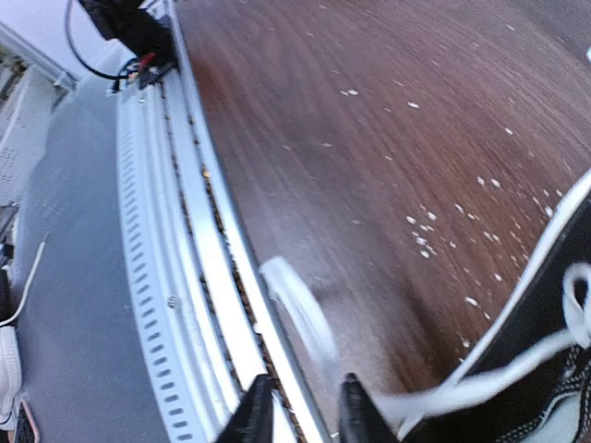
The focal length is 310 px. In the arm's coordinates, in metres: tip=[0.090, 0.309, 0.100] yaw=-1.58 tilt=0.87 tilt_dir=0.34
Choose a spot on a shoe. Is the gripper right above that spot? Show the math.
Shoe: at (520, 388)
Going straight down, the gripper lands at: (364, 364)
Error right in the image ≈ 0.083 m
Error up in the image ≈ -0.018 m
Image right, in the arm's axes = (cos(yaw), sin(yaw)) = (cos(-1.58), sin(-1.58)) = (-0.009, -1.000)
Image up, in the arm's axes = (-sin(yaw), cos(yaw)) = (1.000, -0.009)
Move = error right × image right + error up × image up = 0.083 × (-0.009, -1.000) + (-0.018) × (1.000, -0.009) = (-0.019, -0.083) m
Target = tip + move = (0.090, 0.309) + (-0.019, -0.083) = (0.071, 0.226) m
Distance to move = √((-0.019)² + (-0.083)²) = 0.085 m
Lined up (within 0.02 m)? 0.085 ≥ 0.02, so no
